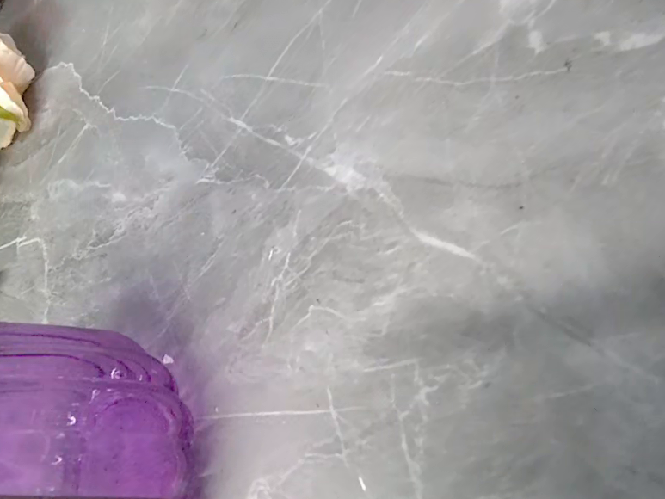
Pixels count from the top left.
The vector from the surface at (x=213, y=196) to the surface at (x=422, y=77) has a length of 95 millimetres.
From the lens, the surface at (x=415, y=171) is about 207 millimetres away.
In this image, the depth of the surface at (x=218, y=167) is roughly 253 millimetres.
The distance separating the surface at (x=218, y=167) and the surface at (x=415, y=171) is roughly 90 millimetres.
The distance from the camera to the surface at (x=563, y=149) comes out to 186 millimetres.
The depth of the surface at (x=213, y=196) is 250 millimetres.
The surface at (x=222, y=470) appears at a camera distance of 207 millimetres.
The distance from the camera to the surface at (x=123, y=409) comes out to 190 millimetres.
